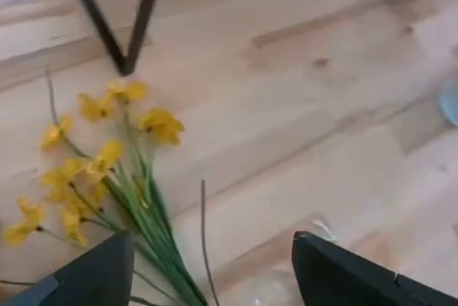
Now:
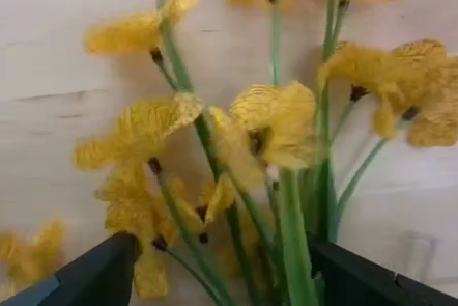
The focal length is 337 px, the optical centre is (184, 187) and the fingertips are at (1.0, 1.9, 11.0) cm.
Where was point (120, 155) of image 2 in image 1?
[55, 180]
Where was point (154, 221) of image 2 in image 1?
[74, 204]
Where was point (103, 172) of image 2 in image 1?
[49, 188]
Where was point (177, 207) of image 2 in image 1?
[85, 199]
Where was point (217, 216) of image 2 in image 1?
[103, 199]
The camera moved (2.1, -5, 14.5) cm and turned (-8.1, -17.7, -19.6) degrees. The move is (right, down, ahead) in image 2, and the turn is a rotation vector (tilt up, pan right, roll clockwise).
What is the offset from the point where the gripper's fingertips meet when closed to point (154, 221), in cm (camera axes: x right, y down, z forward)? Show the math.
In image 1: (74, 204)
Lens distortion: small
Without the rotation = (74, 204) rotated by (8.1, 17.7, 19.6) degrees = (188, 138)
Parallax in y = 138 − 221 = -83 px
Pixels from centre = 138 − 187 = -49 px
Depth = (focal length × move down − pixels from centre × move ahead) ÷ parallax = (337 × (-5) − (-49) × 14.5) ÷ (-83) = (-1685 − (-710.5)) ÷ (-83) = -974.5 ÷ (-83) = 11.7 cm
Right of the camera = (x − centre x) × depth ÷ focal length = (154 − 184) × 11.7 ÷ 337 = -1.0 cm
Down from the camera = (y − centre y) × depth ÷ focal length = (221 − 187) × 11.7 ÷ 337 = 1.2 cm
Offset = (right, down, depth) − fingertips = (-1.0, 1.2, 11.7) − (1.0, 1.9, 11.0) = (-2.0, -0.7, 0.7) cm
If I closed now, would that point be between the fingertips? maybe
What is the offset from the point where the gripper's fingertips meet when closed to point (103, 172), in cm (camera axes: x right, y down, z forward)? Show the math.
In image 1: (49, 188)
Lens distortion: small
Without the rotation = (49, 188) rotated by (8.1, 17.7, 19.6) degrees = (172, 116)
Parallax in x = 172 − 103 = 69 px
Pixels from centre = 172 − 184 = -12 px
Depth = (focal length × move right − pixels from centre × move ahead) ÷ parallax = (337 × 2.1 − (-12) × 14.5) ÷ 69 = (707.7 − (-174)) ÷ 69 = 881.7 ÷ 69 = 12.8 cm
Right of the camera = (x − centre x) × depth ÷ focal length = (103 − 184) × 12.8 ÷ 337 = -3.1 cm
Down from the camera = (y − centre y) × depth ÷ focal length = (172 − 187) × 12.8 ÷ 337 = -0.6 cm
Offset = (right, down, depth) − fingertips = (-3.1, -0.6, 12.8) − (1.0, 1.9, 11.0) = (-4.1, -2.5, 1.8) cm
If I closed now, would that point be between the fingertips? no
